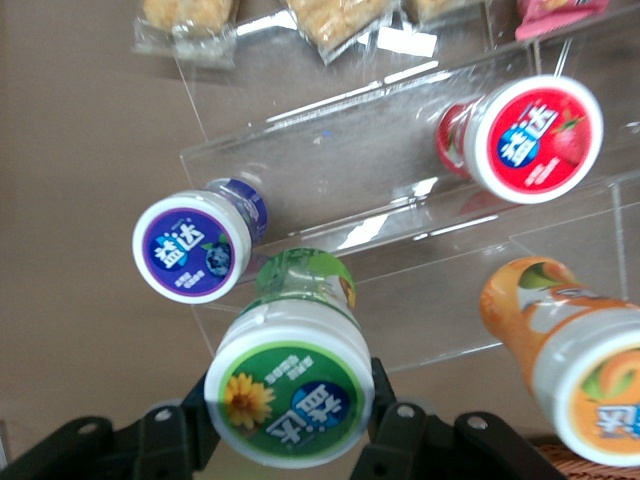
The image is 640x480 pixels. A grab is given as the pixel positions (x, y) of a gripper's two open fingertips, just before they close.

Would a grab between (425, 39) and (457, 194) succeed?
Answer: No

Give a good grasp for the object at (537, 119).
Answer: [[498, 214], [520, 59]]

